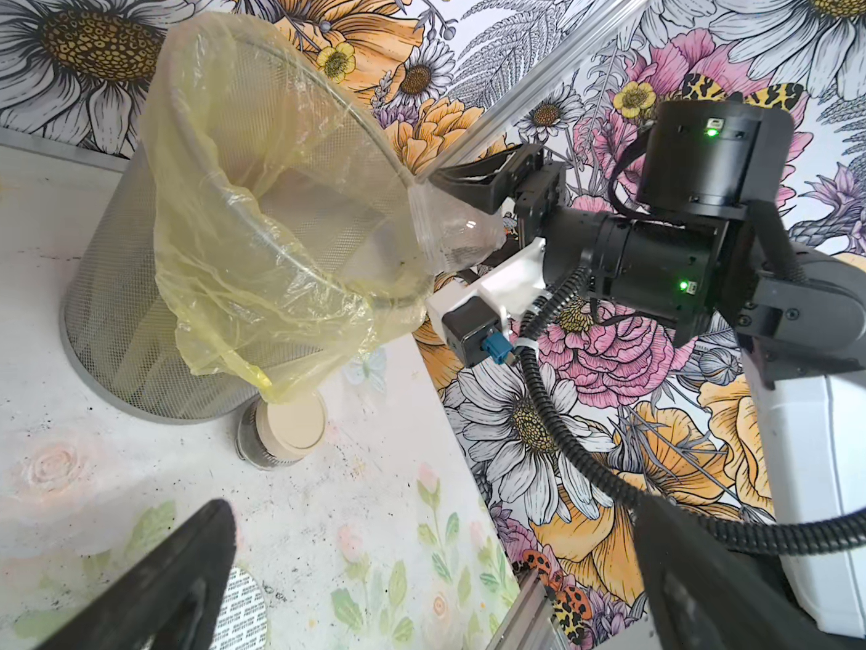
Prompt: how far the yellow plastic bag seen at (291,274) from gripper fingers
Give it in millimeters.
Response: 185

